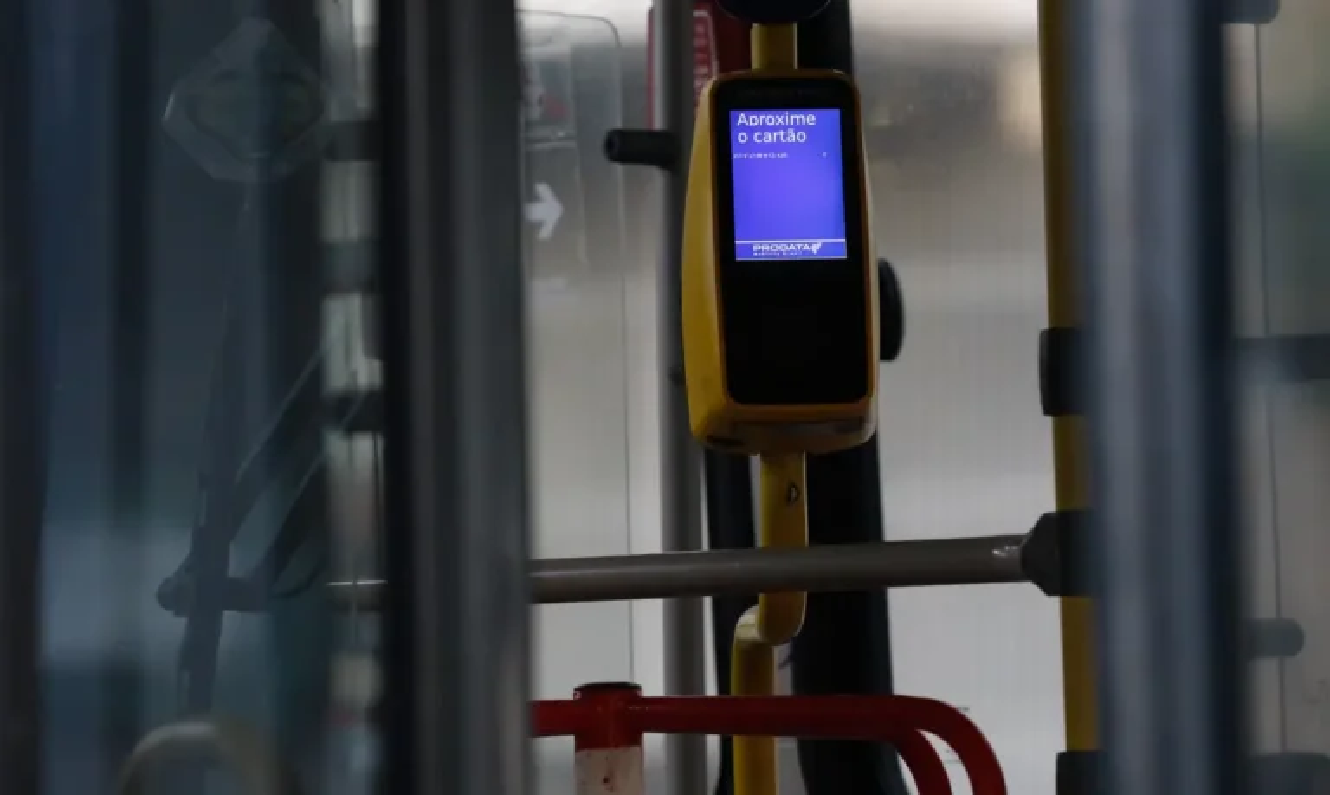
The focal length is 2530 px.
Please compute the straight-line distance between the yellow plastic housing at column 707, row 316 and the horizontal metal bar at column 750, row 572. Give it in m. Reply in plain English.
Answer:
Taking depth into account, the yellow plastic housing at column 707, row 316 and the horizontal metal bar at column 750, row 572 are 0.216 m apart.
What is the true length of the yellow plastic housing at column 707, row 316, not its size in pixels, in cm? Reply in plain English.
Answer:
The object referred to as the yellow plastic housing at column 707, row 316 is roughly 27.2 cm long.
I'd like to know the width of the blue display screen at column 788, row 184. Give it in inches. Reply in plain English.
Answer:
The span of the blue display screen at column 788, row 184 from edge to edge is 3.1 in.
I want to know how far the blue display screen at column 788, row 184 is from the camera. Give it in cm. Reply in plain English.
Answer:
The camera is separated from the blue display screen at column 788, row 184 by 180.3 cm.
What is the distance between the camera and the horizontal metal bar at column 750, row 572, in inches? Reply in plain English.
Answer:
In this image, the depth of the horizontal metal bar at column 750, row 572 is roughly 74.8 in.
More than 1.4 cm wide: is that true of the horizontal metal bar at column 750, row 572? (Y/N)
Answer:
Y
